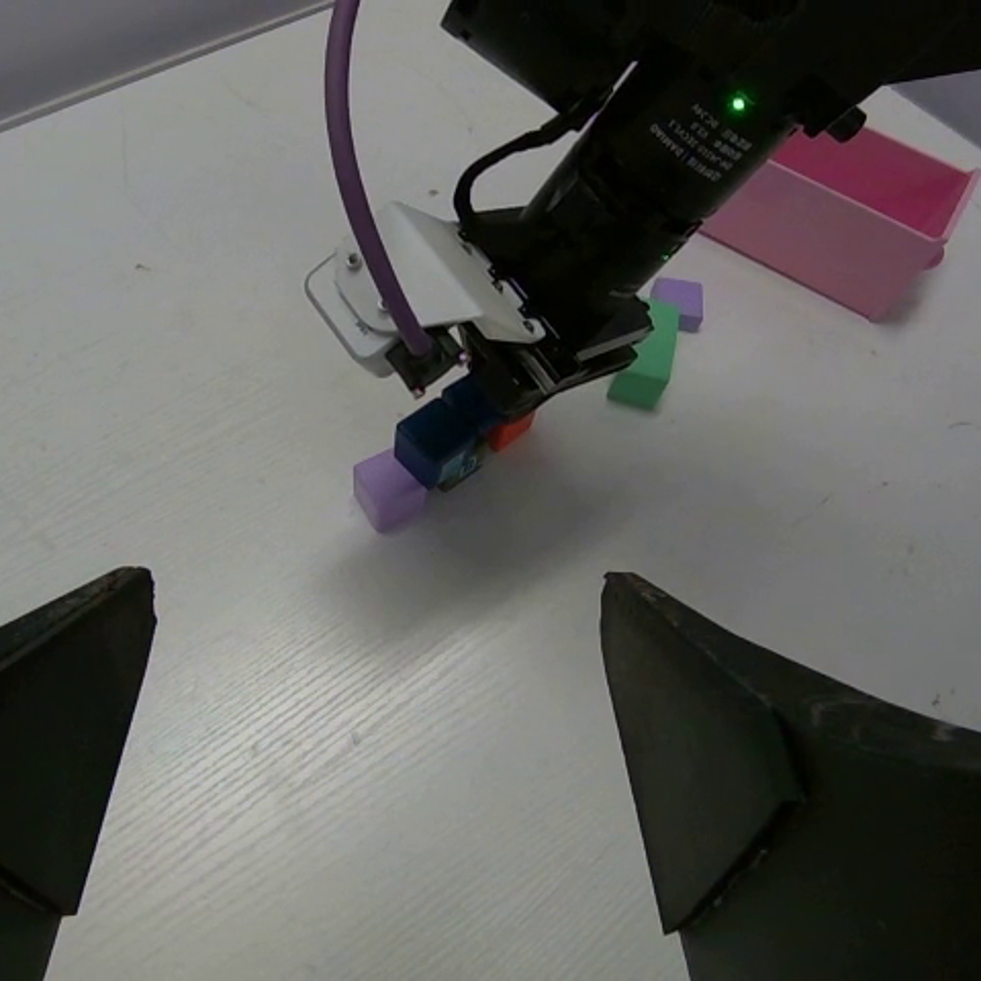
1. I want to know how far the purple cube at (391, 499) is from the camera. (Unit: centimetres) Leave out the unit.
41.6
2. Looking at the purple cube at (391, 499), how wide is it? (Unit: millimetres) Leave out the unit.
32
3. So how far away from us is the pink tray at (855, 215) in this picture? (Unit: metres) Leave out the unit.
0.484
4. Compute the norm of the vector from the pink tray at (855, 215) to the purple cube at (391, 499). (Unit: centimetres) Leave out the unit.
33.7
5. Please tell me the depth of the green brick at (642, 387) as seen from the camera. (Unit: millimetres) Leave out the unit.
472
